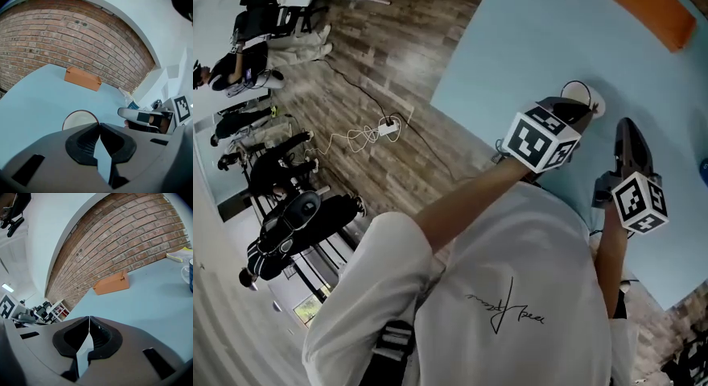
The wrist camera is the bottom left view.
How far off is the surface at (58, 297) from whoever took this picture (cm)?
It's 169.9 cm away.
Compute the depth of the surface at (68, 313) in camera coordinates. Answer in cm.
Roughly 210.7 cm from the viewpoint.
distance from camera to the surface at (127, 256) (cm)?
The depth is 41.0 cm.
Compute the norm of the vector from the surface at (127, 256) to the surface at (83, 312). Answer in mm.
Approximately 549 mm.
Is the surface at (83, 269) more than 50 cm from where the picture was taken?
Yep
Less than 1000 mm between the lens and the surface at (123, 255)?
Yep
